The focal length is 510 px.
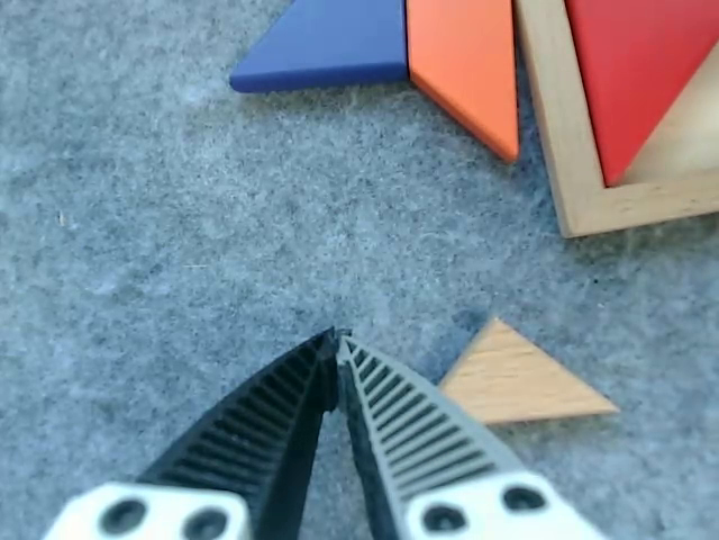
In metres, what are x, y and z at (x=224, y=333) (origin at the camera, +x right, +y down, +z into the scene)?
(-0.035, 0.017, 0.132)

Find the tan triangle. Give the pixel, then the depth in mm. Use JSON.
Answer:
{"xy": [516, 381], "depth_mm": 115}

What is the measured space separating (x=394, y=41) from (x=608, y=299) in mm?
80

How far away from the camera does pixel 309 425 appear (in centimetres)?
10.7

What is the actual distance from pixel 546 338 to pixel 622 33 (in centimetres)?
7.1

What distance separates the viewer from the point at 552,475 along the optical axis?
0.119 metres

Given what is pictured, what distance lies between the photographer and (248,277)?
0.433ft

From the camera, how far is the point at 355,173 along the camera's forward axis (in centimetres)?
13.0

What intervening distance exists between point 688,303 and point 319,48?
0.106 metres

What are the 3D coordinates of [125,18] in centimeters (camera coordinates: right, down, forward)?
(-6.5, -6.9, 14.1)

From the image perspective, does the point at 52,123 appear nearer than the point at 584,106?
No

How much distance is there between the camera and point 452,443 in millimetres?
87

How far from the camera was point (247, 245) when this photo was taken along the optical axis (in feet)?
0.434

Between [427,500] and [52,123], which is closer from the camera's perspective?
[427,500]

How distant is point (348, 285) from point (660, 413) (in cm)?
7.8

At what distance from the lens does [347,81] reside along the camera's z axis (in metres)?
0.127

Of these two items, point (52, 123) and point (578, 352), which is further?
point (52, 123)

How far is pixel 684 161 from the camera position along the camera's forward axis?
0.379ft
